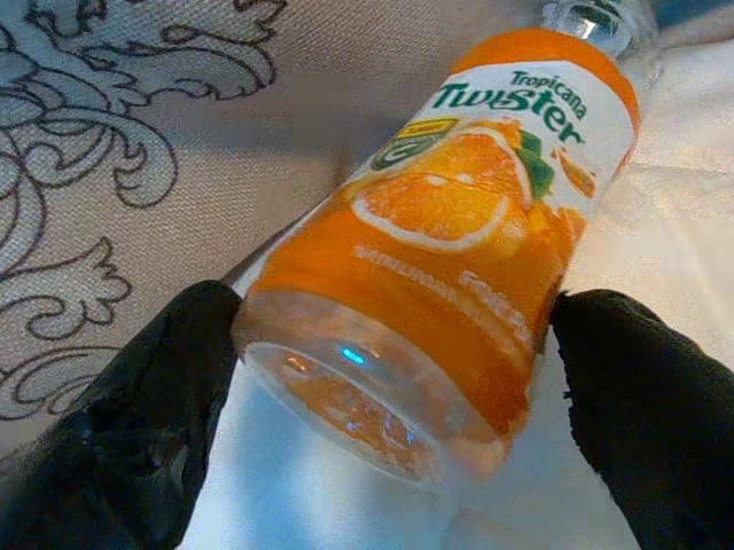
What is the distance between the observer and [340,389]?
3.50 inches

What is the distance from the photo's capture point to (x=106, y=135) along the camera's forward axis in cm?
11.5

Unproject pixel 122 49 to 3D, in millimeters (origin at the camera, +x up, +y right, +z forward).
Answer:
(48, -53, 101)

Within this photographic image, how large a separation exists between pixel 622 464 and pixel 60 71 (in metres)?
0.133

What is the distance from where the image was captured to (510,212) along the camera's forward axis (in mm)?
87

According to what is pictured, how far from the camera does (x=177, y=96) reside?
11.3 centimetres

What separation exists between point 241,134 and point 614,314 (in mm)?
103

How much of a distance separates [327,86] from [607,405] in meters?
0.103

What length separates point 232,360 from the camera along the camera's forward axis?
0.300 ft

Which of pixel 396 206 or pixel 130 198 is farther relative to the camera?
pixel 130 198

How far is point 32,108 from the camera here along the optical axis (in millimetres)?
103

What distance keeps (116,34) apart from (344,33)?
0.052 meters

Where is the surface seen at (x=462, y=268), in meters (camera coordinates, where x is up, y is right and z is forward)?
(0.000, 0.017, 0.078)

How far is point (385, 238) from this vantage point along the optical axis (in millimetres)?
79

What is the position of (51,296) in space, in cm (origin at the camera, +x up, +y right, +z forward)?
(-0.7, -8.7, 12.8)

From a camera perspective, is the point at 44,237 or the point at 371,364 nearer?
the point at 371,364

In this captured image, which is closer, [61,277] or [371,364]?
[371,364]

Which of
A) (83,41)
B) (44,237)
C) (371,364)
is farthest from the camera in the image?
(44,237)

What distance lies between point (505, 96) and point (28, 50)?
0.102m

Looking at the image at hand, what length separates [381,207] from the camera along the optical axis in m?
0.084

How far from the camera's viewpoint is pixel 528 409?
0.083m

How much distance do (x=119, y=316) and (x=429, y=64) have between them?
0.119 meters

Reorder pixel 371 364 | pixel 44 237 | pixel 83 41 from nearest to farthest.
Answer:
pixel 371 364, pixel 83 41, pixel 44 237
